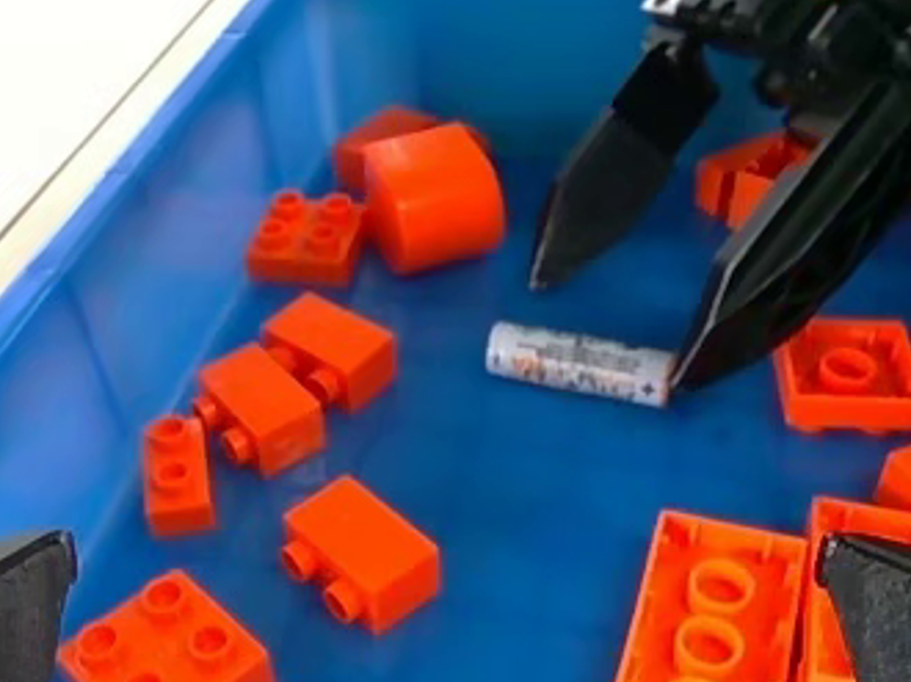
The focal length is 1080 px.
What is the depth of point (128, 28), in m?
0.451
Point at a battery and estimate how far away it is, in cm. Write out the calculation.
Pixel: (575, 360)
Edges: (488, 346), (670, 380)
Apparent size = sqrt((670 - 488)**2 + (380 - 346)**2) = 185 px
True size ~ 4.4 cm
Distance = focal length * true size / apparent size = 1080 * 4.4 / 185 = 25.7 cm
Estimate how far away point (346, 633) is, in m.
0.226
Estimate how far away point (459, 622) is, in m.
0.225
